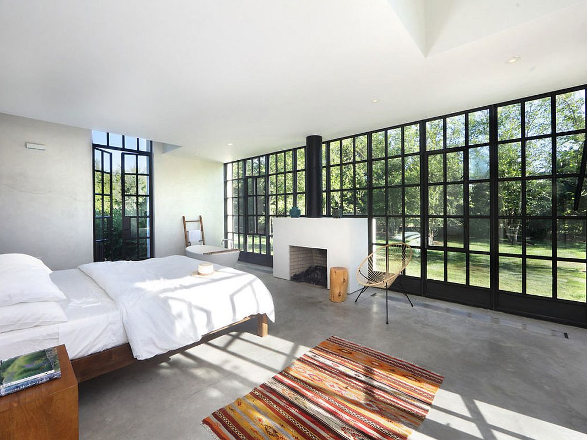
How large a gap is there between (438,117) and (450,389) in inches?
140

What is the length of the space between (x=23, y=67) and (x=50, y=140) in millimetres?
2537

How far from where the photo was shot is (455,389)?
6.97 ft

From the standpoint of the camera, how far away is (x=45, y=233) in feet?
15.6

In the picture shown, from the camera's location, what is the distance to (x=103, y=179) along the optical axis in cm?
565

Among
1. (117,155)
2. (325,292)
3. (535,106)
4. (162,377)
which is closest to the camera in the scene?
(162,377)

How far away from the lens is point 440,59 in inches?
103

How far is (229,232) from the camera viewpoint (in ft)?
25.9

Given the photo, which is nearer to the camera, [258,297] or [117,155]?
[258,297]

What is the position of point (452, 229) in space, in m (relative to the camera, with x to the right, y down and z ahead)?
(2.27, 0.13, 4.12)

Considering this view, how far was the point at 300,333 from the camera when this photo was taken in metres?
3.10

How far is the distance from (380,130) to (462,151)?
1.33 meters

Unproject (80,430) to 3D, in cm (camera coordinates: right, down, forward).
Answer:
(-128, 126, 171)

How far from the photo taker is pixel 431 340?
294cm

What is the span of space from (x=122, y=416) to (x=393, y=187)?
14.2 ft

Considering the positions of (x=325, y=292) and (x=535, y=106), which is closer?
(x=535, y=106)

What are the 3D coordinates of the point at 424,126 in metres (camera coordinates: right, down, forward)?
(1.97, -1.40, 4.35)

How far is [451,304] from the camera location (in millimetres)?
4032

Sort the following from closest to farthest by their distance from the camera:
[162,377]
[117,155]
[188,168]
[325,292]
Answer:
[162,377]
[325,292]
[117,155]
[188,168]

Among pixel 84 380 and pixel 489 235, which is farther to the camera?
pixel 489 235

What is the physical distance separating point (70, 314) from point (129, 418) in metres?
0.83

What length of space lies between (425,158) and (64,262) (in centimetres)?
620

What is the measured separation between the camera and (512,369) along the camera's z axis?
94.3 inches
